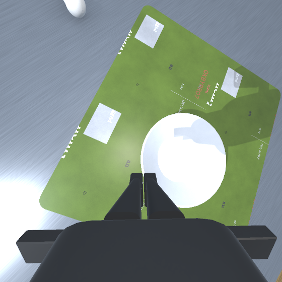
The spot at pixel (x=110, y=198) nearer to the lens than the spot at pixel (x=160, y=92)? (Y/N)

Y

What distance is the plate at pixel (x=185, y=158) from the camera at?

roughly 198 mm

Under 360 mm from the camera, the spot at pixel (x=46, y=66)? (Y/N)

Y

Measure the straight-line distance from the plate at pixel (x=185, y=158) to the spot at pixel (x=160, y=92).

roughly 121 mm

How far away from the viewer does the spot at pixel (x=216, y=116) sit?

roughly 222 mm

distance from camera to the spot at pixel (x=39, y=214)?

roughly 155 mm

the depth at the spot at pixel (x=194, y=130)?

roughly 197 mm

